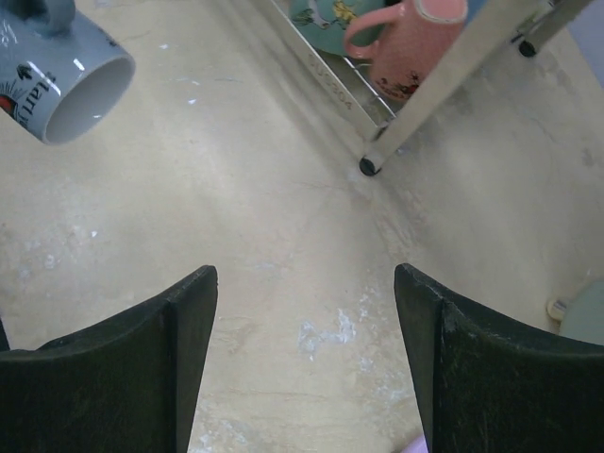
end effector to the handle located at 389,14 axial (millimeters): 239
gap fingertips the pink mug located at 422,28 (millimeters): 237
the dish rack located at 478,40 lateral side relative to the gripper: right
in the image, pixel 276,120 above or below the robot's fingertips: above
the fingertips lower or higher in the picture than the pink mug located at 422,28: lower
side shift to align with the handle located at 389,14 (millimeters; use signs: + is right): +66
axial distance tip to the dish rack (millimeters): 124
